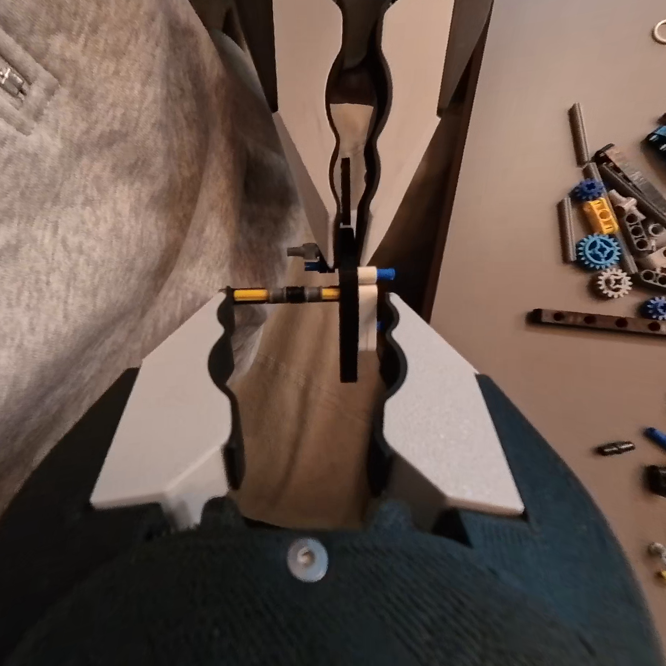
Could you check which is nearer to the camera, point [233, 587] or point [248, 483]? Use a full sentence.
When point [233, 587] and point [248, 483] are compared by distance to the camera, the closer is point [233, 587].
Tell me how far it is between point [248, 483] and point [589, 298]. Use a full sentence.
distance from point [248, 483] to point [589, 298] is roughly 9.9 inches
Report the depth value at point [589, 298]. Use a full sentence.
The distance between the lens and point [589, 298] is 8.3 inches.
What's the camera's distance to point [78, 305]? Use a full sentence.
In this image, the depth of point [78, 305] is roughly 5.0 inches.
